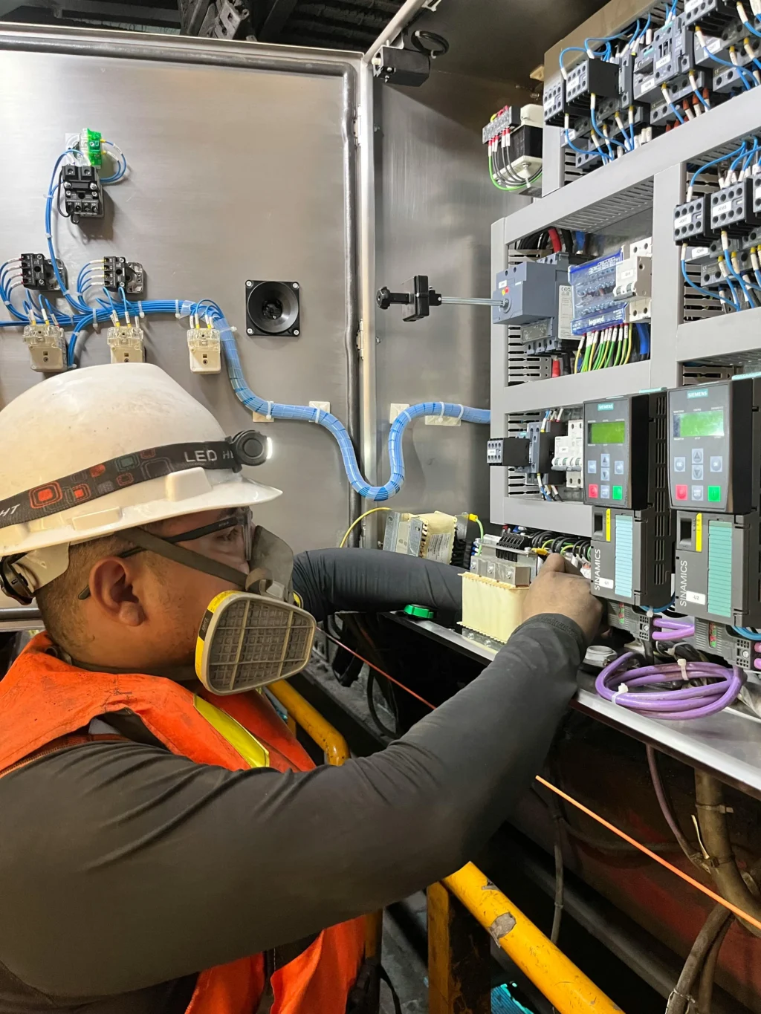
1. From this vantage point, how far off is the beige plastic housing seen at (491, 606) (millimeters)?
1073 mm.
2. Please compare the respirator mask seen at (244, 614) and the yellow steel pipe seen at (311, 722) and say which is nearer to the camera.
Going with the respirator mask.
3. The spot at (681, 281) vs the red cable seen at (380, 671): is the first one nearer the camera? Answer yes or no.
yes
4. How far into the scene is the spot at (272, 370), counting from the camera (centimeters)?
158.4 cm from the camera.
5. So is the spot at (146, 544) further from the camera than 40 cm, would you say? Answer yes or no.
yes
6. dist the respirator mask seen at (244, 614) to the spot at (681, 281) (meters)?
Just about 0.655 m.
